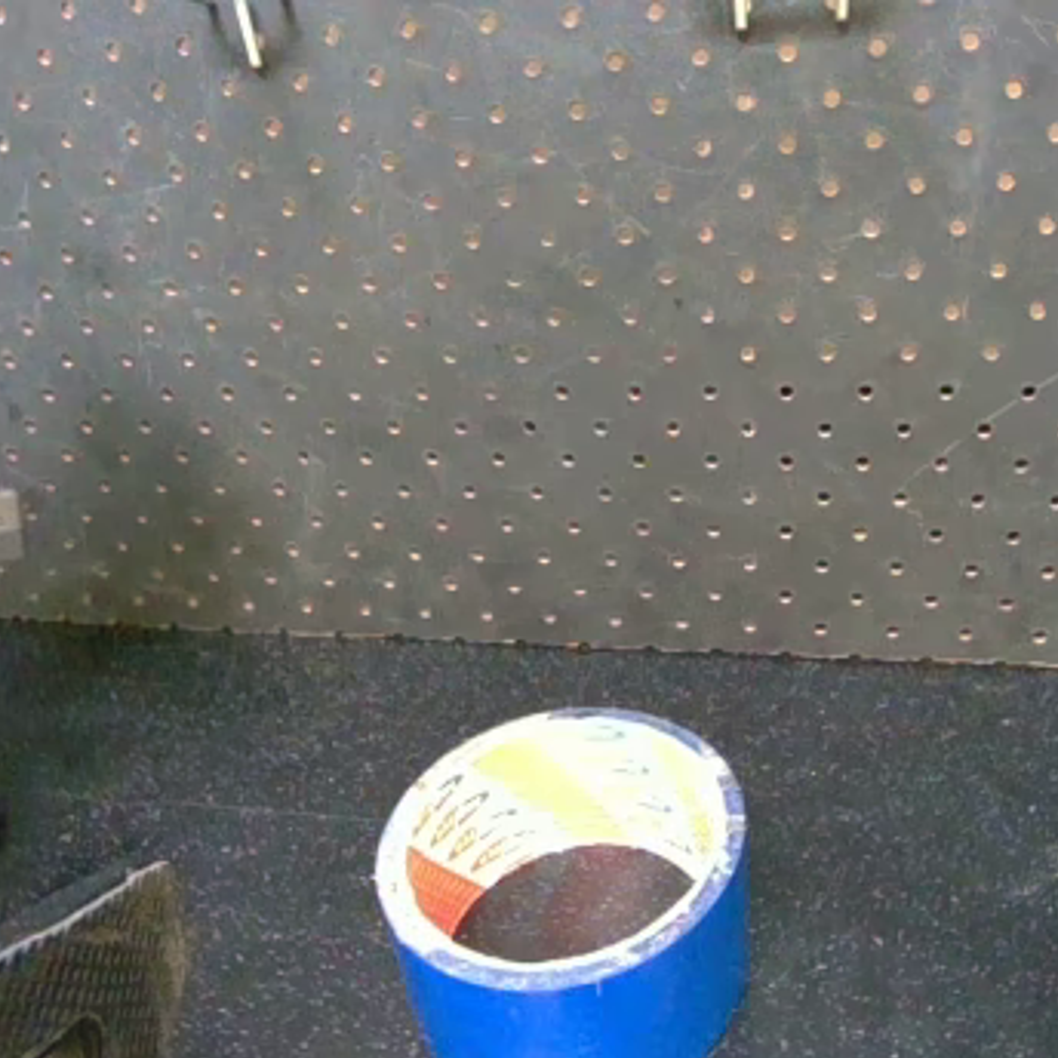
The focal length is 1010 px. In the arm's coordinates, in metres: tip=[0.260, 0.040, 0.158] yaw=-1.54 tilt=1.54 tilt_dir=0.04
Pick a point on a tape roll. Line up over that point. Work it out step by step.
Tape roll: pixel (564, 902)
Where the gripper would land: below the image
Gap right in the image: about -0.036 m
Gap up in the image: about 0.129 m
Image right, in the arm's axes = (cos(yaw), sin(yaw)) = (cos(-1.54), sin(-1.54)) = (0.031, -1.000)
Image up, in the arm's axes = (-sin(yaw), cos(yaw)) = (1.000, 0.031)
Move = gap right * image right + gap up * image up = -0.036 * (0.031, -1.000) + 0.129 * (1.000, 0.031) = (0.128, 0.040) m
New position = tip + move = (0.260, 0.040) + (0.128, 0.040) = (0.388, 0.080) m
Length of the move = sqrt(0.128^2 + 0.040^2) = 0.134 m
Lined up before moving (within 0.02 m)? 0.134 >= 0.02, so no
